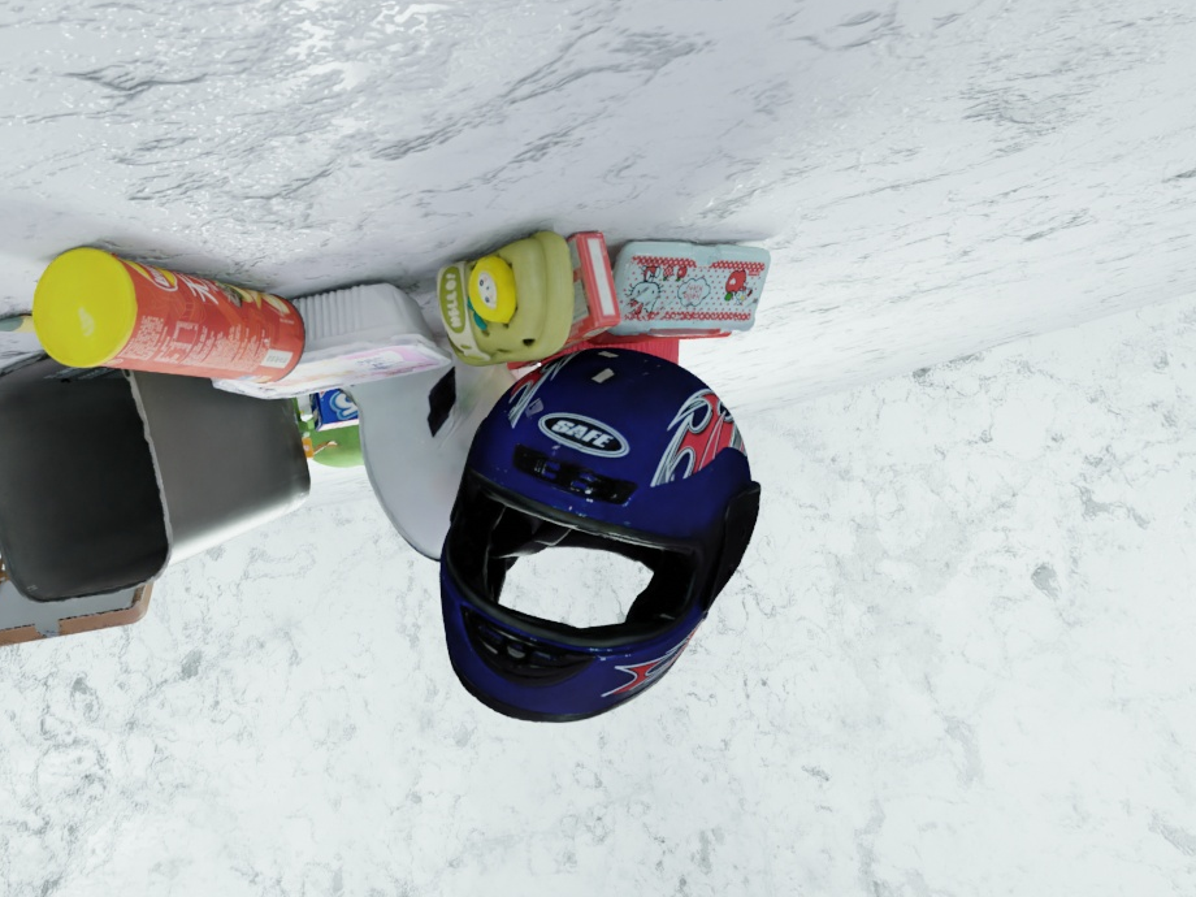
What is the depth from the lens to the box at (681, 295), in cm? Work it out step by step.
Opposite edges: (613, 275), (766, 280)
Real size across the view ≈ 13.6 cm
Size in the image = √((766 − 613)² + (280 − 275)²) = 153 px
Focal length ≈ 1190 px
Depth = focal length × real size / size in the image = 1190 × 13.6 / 153 = 105.8 cm
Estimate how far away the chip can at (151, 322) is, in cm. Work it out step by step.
Opposite edges: (34, 293), (298, 362)
Real size across the view ≈ 18.3 cm
Size in the image = √((298 − 34)² + (362 − 293)²) = 273 px
Depth = focal length × real size / size in the image = 1190 × 18.3 / 273 = 79.8 cm
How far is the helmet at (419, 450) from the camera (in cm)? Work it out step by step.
Opposite edges: (431, 370), (431, 559)
Real size across the view ≈ 18.8 cm
Size in the image = 559 − 370 = 189 px
Depth = focal length × real size / size in the image = 1190 × 18.8 / 189 = 118.4 cm
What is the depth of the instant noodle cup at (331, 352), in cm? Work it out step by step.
Opposite edges: (213, 383), (436, 342)
Real size across the view ≈ 18.4 cm
Size in the image = √((436 − 213)² + (383 − 342)²) = 227 px
Depth = focal length × real size / size in the image = 1190 × 18.4 / 227 = 96.5 cm
